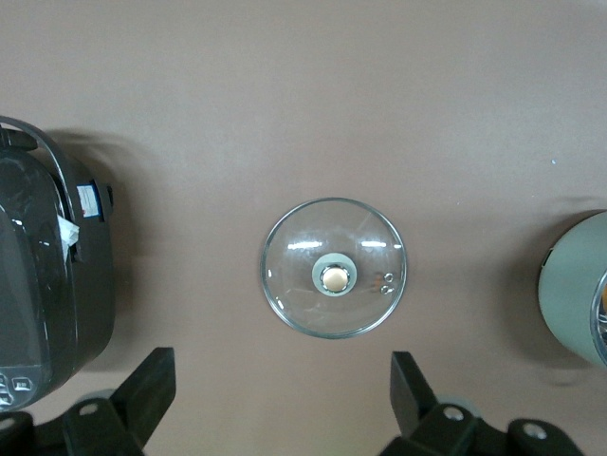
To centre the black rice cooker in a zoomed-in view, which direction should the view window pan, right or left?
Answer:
left
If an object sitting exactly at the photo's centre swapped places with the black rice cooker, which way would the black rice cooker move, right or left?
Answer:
right
